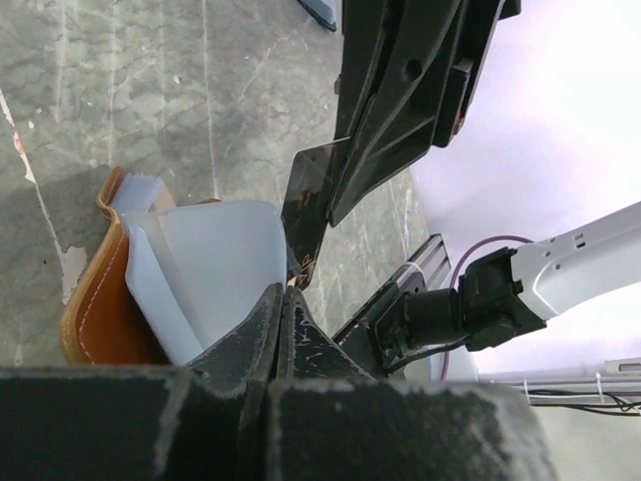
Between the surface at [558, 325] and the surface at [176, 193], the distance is 0.701 m.
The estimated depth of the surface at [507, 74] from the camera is 0.663 m.
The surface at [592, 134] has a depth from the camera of 0.640 m.
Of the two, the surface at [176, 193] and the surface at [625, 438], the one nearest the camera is the surface at [176, 193].
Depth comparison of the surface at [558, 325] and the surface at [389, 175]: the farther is the surface at [558, 325].
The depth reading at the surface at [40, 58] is 0.203 m.
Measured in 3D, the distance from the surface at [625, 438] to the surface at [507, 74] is 0.686 m.
